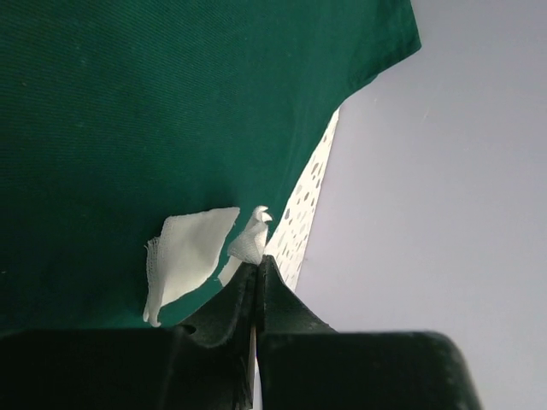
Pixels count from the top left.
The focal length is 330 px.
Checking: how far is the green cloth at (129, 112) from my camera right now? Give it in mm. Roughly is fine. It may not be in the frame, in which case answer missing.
approximately 93 mm
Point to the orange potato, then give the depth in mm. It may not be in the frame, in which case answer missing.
missing
